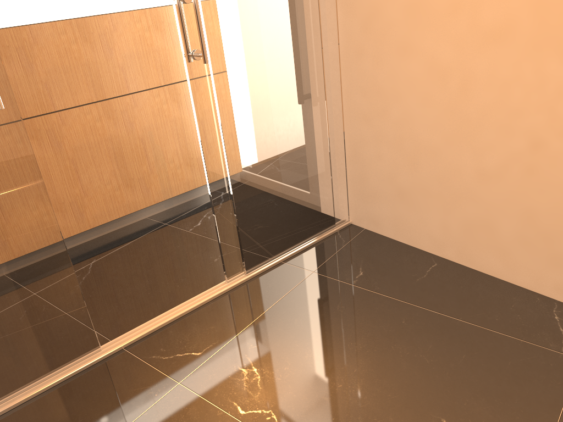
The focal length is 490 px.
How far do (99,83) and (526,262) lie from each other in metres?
2.74

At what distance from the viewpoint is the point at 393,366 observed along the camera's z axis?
2.06 metres

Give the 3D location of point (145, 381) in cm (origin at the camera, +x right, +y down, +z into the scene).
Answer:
(-60, 75, 214)

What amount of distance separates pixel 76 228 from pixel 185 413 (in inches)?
73.0

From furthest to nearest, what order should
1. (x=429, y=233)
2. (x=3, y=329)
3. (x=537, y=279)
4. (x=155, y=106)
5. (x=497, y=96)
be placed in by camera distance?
(x=155, y=106) → (x=429, y=233) → (x=537, y=279) → (x=497, y=96) → (x=3, y=329)

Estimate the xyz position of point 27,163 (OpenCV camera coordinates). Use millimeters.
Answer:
(-994, -186, 1906)

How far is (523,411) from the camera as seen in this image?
1786mm

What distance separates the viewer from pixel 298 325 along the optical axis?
7.79ft

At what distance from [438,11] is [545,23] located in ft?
1.61

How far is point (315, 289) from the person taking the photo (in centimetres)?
263

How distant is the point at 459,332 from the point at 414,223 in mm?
793

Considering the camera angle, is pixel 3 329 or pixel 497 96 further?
pixel 497 96

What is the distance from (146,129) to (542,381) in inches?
111

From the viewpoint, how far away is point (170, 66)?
3.47 metres

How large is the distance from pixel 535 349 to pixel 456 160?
96 centimetres

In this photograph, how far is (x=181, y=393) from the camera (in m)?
2.06

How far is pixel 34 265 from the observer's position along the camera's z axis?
2027 millimetres

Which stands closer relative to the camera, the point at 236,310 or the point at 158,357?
the point at 158,357

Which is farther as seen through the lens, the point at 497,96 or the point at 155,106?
the point at 155,106

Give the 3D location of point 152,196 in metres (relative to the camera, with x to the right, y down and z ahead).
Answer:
(-0.97, -0.10, 3.65)

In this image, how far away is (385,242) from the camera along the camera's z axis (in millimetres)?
2999

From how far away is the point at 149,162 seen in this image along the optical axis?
11.7 feet

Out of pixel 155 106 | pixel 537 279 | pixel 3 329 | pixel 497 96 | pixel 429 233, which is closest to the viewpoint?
pixel 3 329
